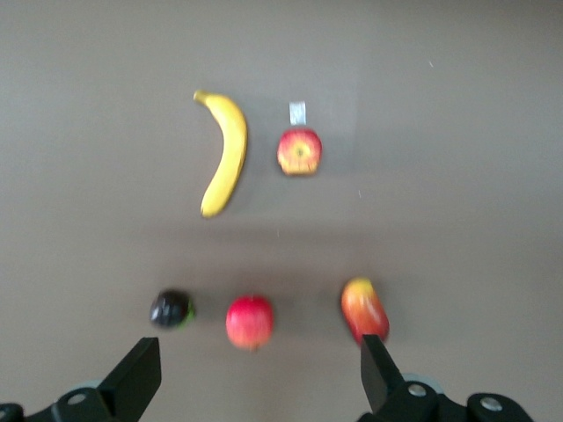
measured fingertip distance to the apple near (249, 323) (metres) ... 0.37
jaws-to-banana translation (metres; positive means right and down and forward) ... -0.07, -0.18, 0.35
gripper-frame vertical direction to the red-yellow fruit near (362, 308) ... down
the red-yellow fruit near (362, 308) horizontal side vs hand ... right
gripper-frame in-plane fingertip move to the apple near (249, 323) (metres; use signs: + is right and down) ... -0.04, 0.13
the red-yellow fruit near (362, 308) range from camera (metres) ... 0.53
